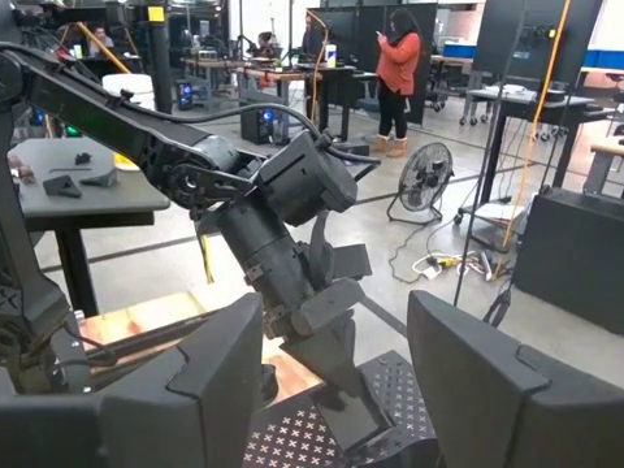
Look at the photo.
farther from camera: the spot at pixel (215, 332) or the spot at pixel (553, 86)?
spot at pixel (553, 86)
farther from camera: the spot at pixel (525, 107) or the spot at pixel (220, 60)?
spot at pixel (220, 60)
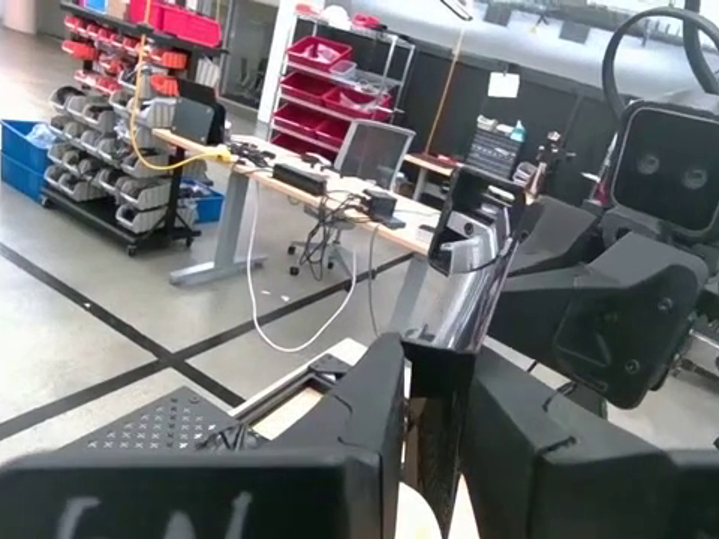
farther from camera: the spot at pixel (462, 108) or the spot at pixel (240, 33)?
spot at pixel (240, 33)
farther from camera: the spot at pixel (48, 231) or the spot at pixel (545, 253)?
spot at pixel (48, 231)
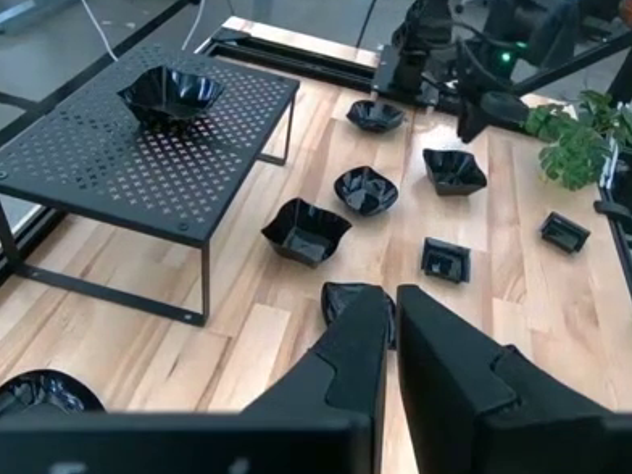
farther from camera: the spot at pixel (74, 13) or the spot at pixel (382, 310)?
spot at pixel (74, 13)
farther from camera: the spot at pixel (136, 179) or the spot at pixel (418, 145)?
spot at pixel (418, 145)
